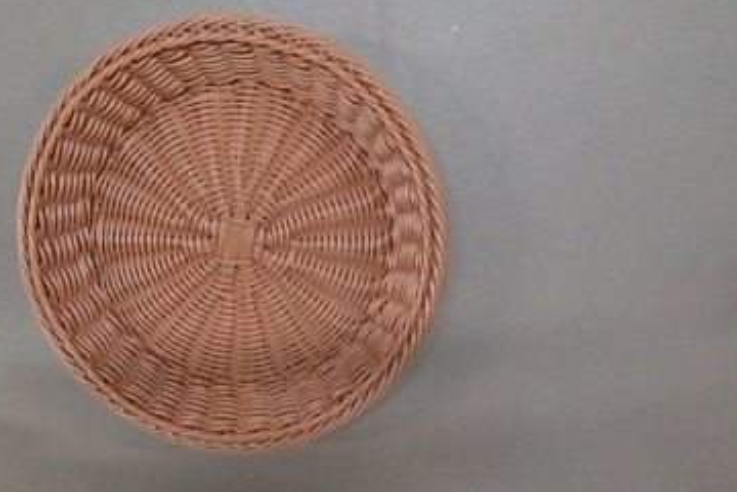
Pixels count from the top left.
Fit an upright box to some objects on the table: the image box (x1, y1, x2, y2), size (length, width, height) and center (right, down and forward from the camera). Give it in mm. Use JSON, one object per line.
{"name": "round wicker basket", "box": [18, 16, 446, 451], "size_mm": [283, 283, 56], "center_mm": [-94, -3, 568]}

